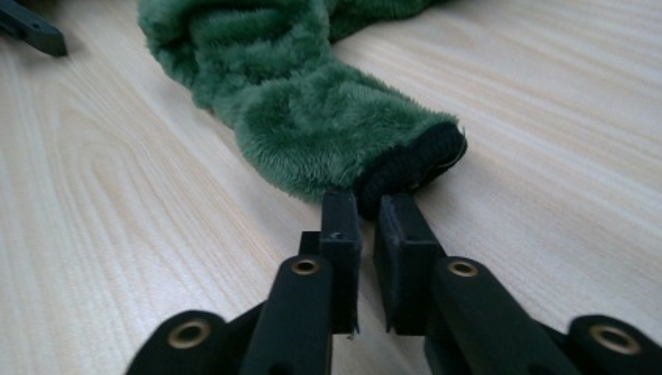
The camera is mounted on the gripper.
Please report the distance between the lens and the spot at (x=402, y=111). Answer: Close to 10.0 centimeters.
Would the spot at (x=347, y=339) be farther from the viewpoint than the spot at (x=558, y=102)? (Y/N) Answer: N.
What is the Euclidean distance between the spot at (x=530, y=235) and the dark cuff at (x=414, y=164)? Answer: Approximately 5.1 centimeters.
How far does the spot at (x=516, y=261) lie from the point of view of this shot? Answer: 10.8 centimeters.
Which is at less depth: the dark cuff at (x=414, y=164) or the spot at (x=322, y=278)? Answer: The spot at (x=322, y=278), I think.
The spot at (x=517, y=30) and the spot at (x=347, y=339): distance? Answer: They're about 16.2 centimeters apart.
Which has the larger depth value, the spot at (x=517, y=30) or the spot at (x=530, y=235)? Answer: The spot at (x=517, y=30) sits farther back.
